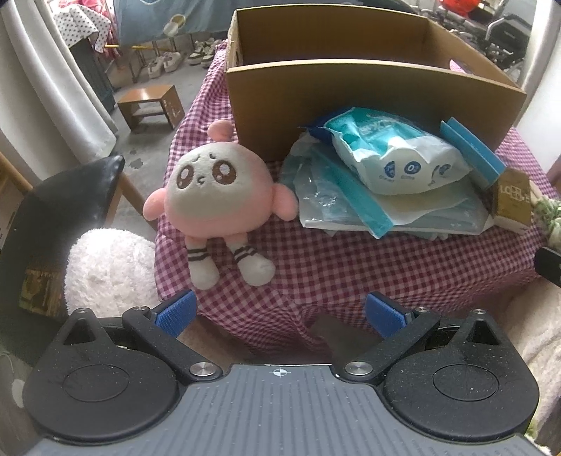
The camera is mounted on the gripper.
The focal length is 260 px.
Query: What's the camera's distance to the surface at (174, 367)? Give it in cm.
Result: From the viewpoint of this photo, the surface at (174, 367) is 6.0 cm away.
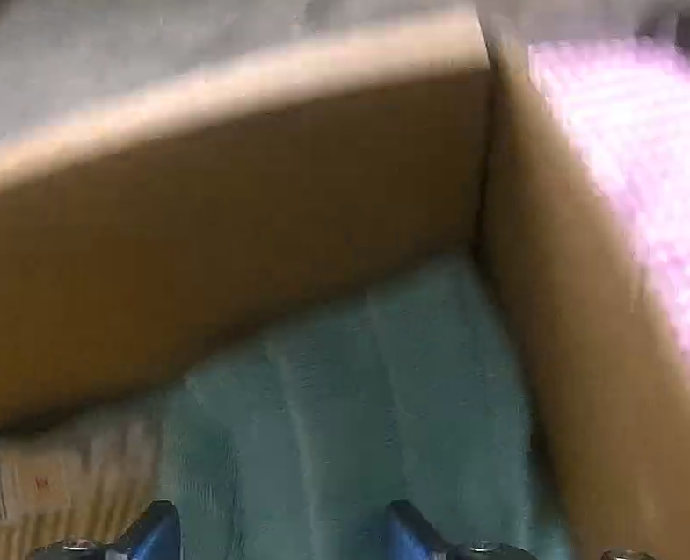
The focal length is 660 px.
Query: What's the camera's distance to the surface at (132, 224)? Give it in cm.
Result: From the viewpoint of this photo, the surface at (132, 224) is 14.3 cm away.
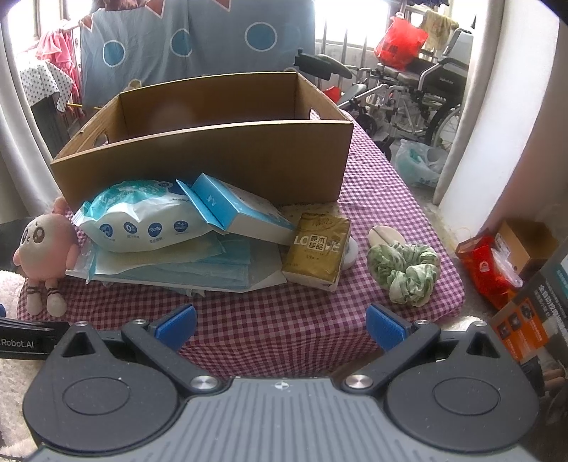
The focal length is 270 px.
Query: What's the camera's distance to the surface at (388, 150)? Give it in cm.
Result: From the viewpoint of this photo, the surface at (388, 150) is 116.2 cm away.
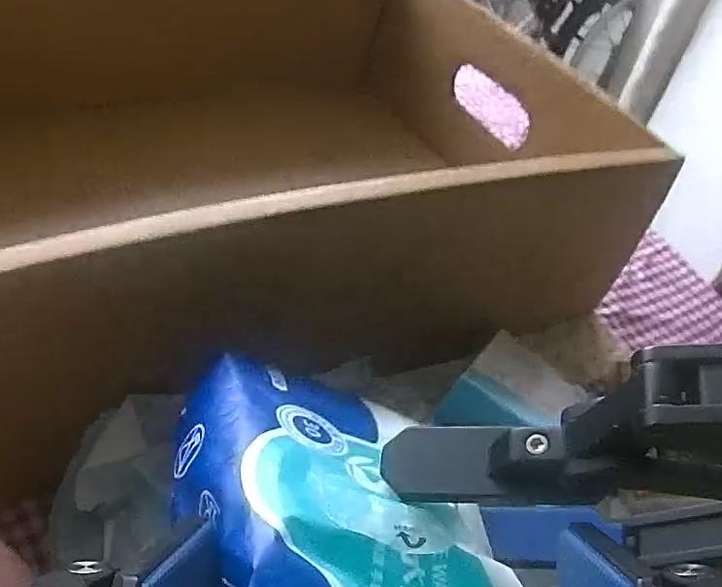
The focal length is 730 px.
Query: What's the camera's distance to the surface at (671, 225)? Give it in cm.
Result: From the viewpoint of this photo, the surface at (671, 225) is 115.0 cm away.
